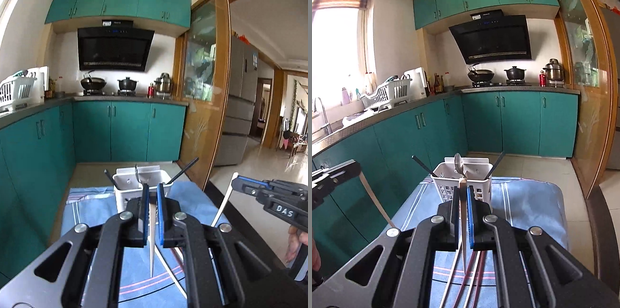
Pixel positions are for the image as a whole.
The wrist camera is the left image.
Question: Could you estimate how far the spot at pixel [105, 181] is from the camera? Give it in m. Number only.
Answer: 1.365

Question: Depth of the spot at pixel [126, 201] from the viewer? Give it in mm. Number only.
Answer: 333

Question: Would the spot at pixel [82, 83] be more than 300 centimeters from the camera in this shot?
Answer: No.

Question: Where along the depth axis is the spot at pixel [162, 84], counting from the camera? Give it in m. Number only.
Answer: 1.749

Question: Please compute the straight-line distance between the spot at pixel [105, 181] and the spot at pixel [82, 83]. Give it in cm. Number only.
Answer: 112.0

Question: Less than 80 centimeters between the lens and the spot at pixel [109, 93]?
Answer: No.

